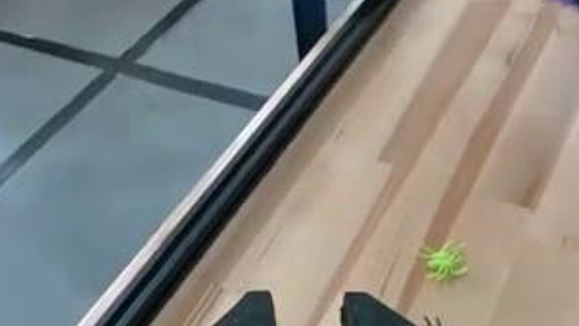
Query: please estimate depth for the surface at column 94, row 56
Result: approx. 2.365 meters
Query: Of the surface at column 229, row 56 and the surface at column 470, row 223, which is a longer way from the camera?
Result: the surface at column 229, row 56
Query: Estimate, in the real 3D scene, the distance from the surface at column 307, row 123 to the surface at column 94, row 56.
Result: approx. 2.038 meters
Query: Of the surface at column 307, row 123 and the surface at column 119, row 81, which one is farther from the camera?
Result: the surface at column 119, row 81
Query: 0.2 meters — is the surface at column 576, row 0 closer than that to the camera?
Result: no
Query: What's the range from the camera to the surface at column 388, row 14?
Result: approx. 0.607 meters
